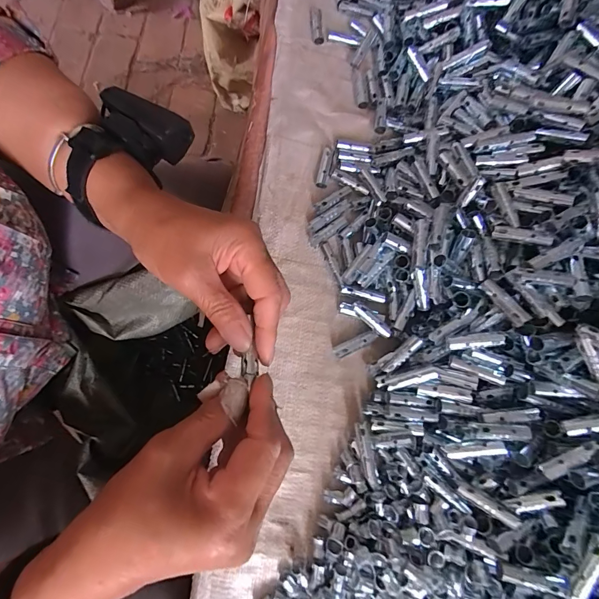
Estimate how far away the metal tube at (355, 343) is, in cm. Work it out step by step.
Edge pixels: (333, 354), (376, 334)
Actual span ~ 4.1 cm
Span in pixels = sqrt((376 - 333)**2 + (354 - 334)**2) = 47 px
Focal length ~ 370 px
Distance from the camera = focal length * actual span / span in pixels = 370 * 4.1 / 47 = 32.3 cm
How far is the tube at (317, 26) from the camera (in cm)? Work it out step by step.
Edge pixels: (314, 7), (318, 45)
Actual span ~ 4.2 cm
Span in pixels = sqrt((318 - 314)**2 + (45 - 7)**2) = 38 px
Distance from the camera = focal length * actual span / span in pixels = 370 * 4.2 / 38 = 40.9 cm
